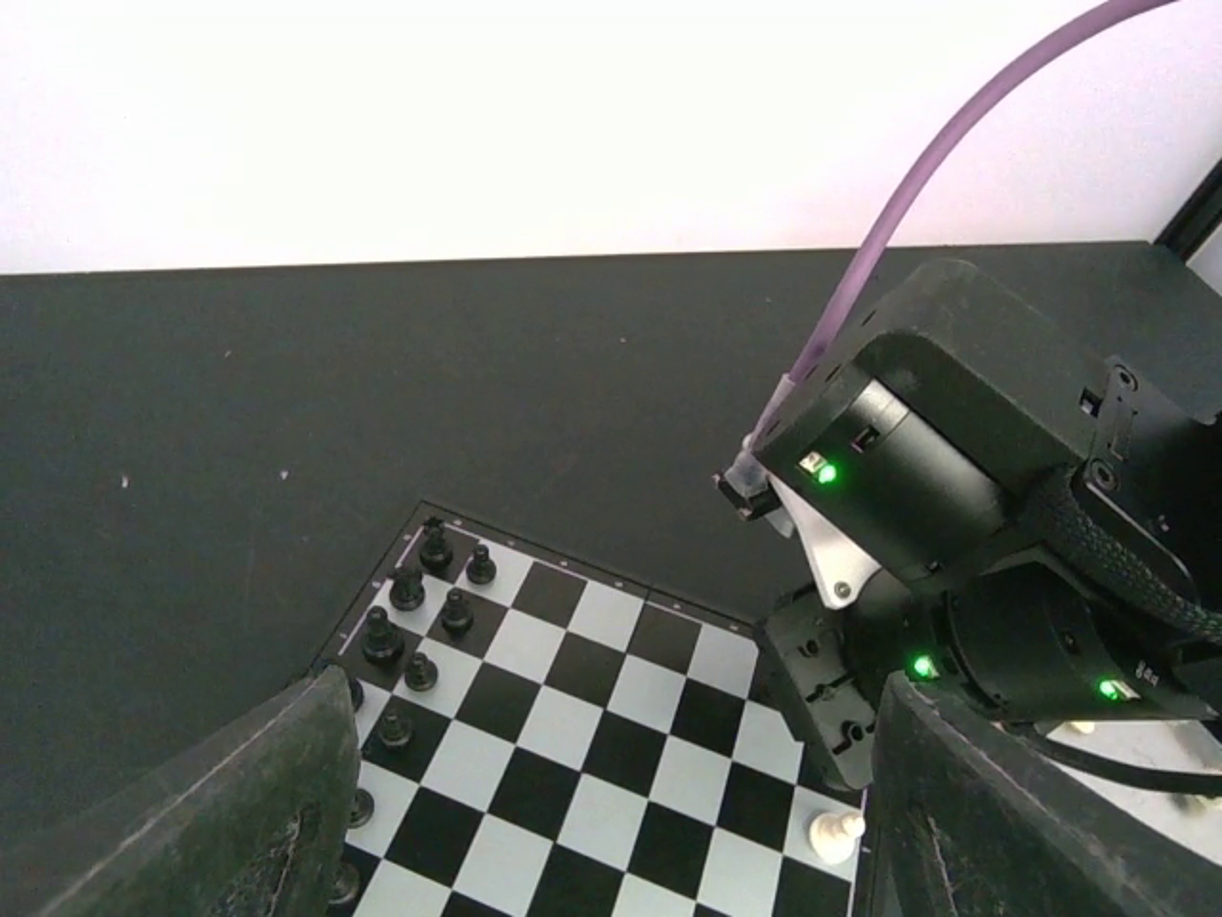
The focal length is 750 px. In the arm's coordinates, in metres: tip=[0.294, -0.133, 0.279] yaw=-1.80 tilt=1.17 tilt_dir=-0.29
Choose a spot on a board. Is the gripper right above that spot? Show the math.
Board: at (600, 763)
Going straight down, the gripper lands: below the image
Error right in the image ~ 0.027 m
Error up in the image ~ 0.084 m
Image right, in the arm's axes = (cos(yaw), sin(yaw)) = (cos(-1.80), sin(-1.80)) = (-0.227, -0.974)
Image up, in the arm's axes = (-sin(yaw), cos(yaw)) = (0.974, -0.227)
Move = error right * image right + error up * image up = 0.027 * (-0.227, -0.974) + 0.084 * (0.974, -0.227) = (0.076, -0.045) m
Target = tip + move = (0.294, -0.133) + (0.076, -0.045) = (0.370, -0.178) m
Distance to move = sqrt(0.076**2 + (-0.045)**2) = 0.088 m
Lined up (within 0.02 m)? 0.088 >= 0.02, so no
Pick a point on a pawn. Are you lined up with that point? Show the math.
Pawn: at (482, 568)
Going straight down, the gripper lands: below the image
Error right in the image ~ -0.038 m
Error up in the image ~ 0.178 m
Image right, in the arm's axes = (cos(yaw), sin(yaw)) = (cos(-1.80), sin(-1.80)) = (-0.227, -0.974)
Image up, in the arm's axes = (-sin(yaw), cos(yaw)) = (0.974, -0.227)
Move = error right * image right + error up * image up = -0.038 * (-0.227, -0.974) + 0.178 * (0.974, -0.227) = (0.182, -0.003) m
Target = tip + move = (0.294, -0.133) + (0.182, -0.003) = (0.476, -0.136) m
Distance to move = sqrt(0.182**2 + (-0.003)**2) = 0.182 m
Lined up (within 0.02 m)? 0.182 >= 0.02, so no
